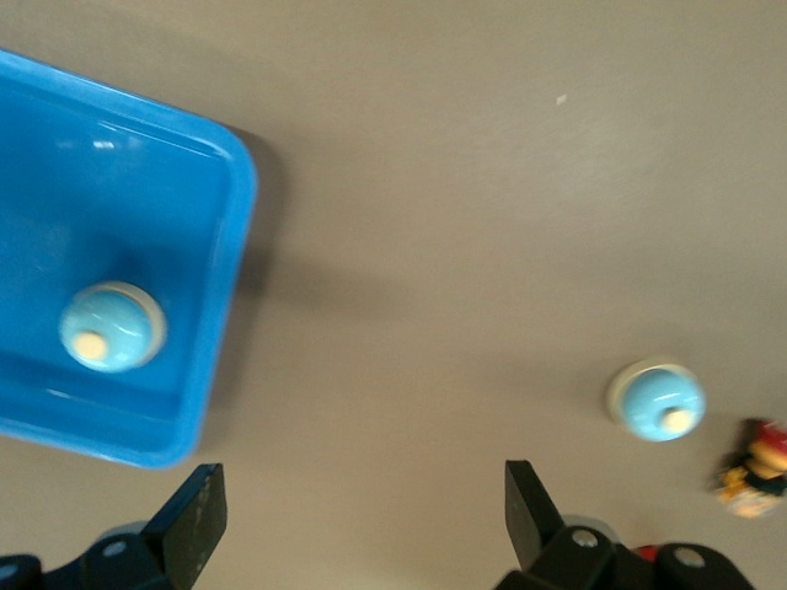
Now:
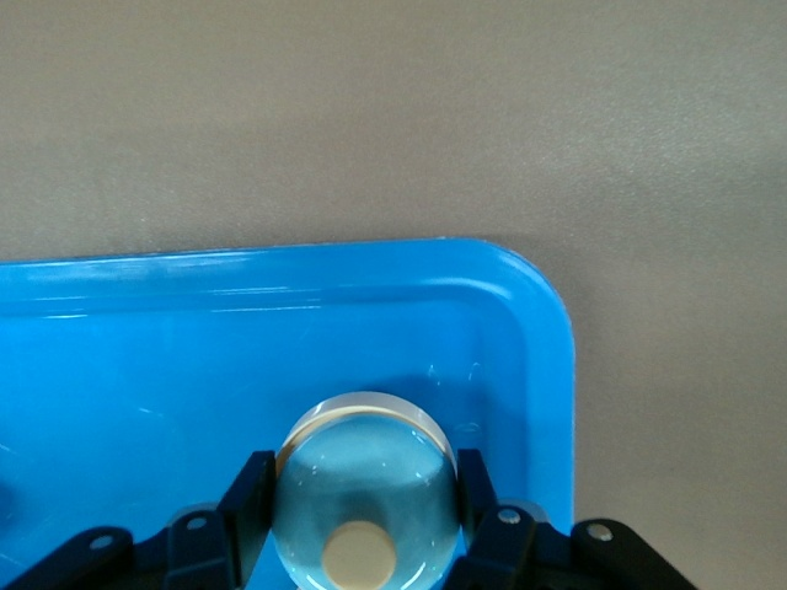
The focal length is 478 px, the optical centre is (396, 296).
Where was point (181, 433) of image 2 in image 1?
[39, 175]
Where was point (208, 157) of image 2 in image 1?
[99, 19]
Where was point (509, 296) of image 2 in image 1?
[230, 155]
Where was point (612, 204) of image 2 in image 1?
[312, 135]
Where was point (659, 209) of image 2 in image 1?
[333, 147]
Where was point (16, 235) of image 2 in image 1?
out of view
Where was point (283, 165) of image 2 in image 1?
[144, 43]
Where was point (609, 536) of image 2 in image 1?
on the gripper
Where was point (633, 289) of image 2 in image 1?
[311, 182]
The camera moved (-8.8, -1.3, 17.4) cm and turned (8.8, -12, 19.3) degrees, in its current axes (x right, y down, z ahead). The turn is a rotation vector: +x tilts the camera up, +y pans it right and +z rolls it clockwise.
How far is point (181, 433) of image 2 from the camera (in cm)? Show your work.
In image 1: (39, 175)
Lens distortion: small
Without the rotation = (39, 175) rotated by (-8.8, 12, -19.3) degrees = (171, 352)
Shift in y = 352 - 433 = -81 px
Pixels from centre = 352 - 296 = 56 px
Depth = (focal length * move down - pixels from centre * move ahead) / shift = (478 * (-1.3) - 56 * 17.4) / (-81) = (-621.4 - 974.4) / (-81) = -1595.8 / (-81) = 19.7 cm
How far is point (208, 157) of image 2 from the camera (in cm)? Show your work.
In image 1: (99, 19)
Lens distortion: small
Without the rotation = (99, 19) rotated by (-8.8, 12, -19.3) degrees = (184, 210)
Shift in y = 210 - 157 = 53 px
Pixels from centre = 210 - 296 = -86 px
Depth = (focal length * move down - pixels from centre * move ahead) / shift = (478 * (-1.3) - (-86) * 17.4) / 53 = (-621.4 - (-1496.4)) / 53 = 875 / 53 = 16.5 cm
